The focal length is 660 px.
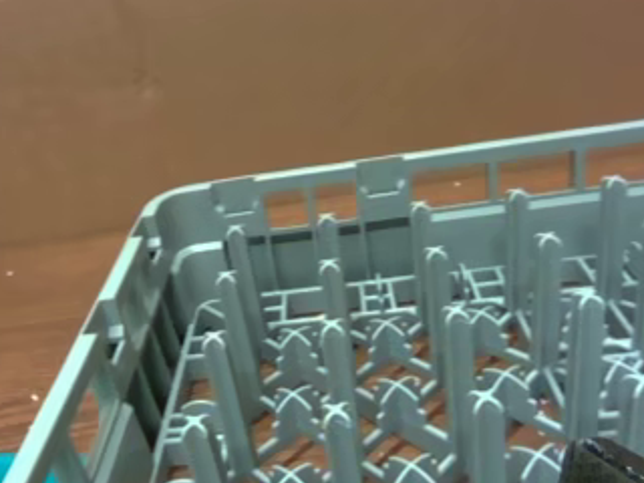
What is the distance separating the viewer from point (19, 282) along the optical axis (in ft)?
1.865

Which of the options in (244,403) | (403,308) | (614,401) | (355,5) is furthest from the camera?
(355,5)

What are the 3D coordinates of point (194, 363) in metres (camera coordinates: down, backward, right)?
(0.076, -0.403, -0.080)

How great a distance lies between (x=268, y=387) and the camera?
37.6cm

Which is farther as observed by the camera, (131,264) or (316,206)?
(316,206)

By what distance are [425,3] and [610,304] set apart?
0.296m

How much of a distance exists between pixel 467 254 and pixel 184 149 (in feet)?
0.972

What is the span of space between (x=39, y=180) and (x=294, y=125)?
25.6 cm

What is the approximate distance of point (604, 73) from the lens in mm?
587

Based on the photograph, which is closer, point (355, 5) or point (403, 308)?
point (403, 308)

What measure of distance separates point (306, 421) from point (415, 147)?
1.110ft

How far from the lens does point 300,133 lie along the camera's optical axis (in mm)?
602

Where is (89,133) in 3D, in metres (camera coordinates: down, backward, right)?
(-0.102, -0.595, -0.219)

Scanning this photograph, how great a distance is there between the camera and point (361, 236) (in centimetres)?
43.8

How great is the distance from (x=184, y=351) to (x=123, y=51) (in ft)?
0.979

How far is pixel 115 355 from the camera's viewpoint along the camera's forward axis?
30.8 centimetres

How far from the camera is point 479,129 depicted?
0.607 metres

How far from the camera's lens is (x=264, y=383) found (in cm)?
37.7

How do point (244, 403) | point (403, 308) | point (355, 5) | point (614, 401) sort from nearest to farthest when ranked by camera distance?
point (614, 401), point (244, 403), point (403, 308), point (355, 5)

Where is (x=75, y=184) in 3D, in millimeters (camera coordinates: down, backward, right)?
(-56, -618, -242)

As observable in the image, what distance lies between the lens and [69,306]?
51.9 centimetres

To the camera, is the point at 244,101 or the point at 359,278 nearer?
the point at 359,278

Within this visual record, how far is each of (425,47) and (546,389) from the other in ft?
1.081
